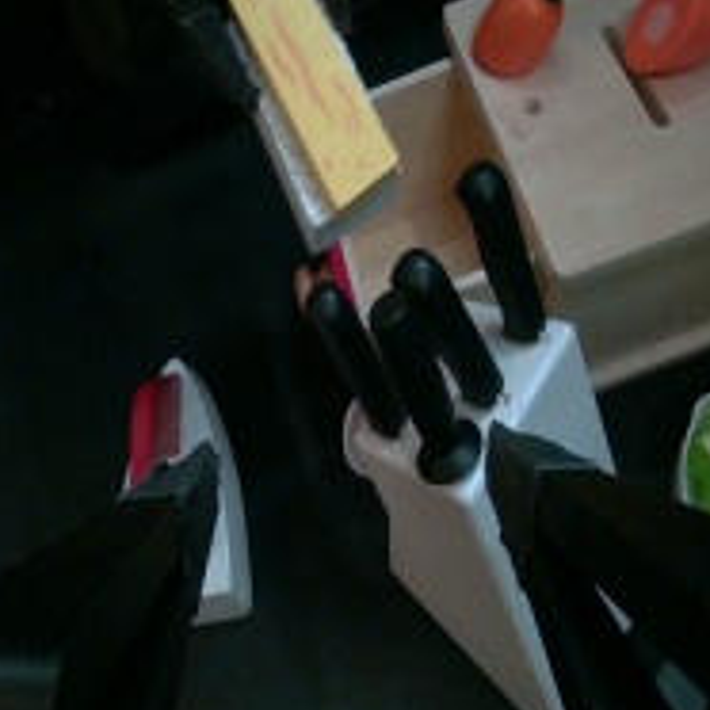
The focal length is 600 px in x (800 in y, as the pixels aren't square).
Need depth of pixel column 32, row 295 from the camera.
=> 15.3 inches.
Of the white knife block at column 463, row 547 and the box at column 616, row 135, is the latter farther from the camera? (Y/N)
=> Y.
How far away from the viewer does the red-and-white slice at column 223, row 555 sit?
=> 11.3 inches.
Work out which of pixel column 696, row 146 and pixel column 208, row 276 is closer to the camera.
=> Pixel column 696, row 146.
Is the gap between the camera and pixel column 410, row 120 smaller than 16 inches? (Y/N)
=> Y.
In three-dimensional space, how far apart are pixel column 208, row 276 and the red-and-white slice at column 223, row 555?
=> 6.0 inches.
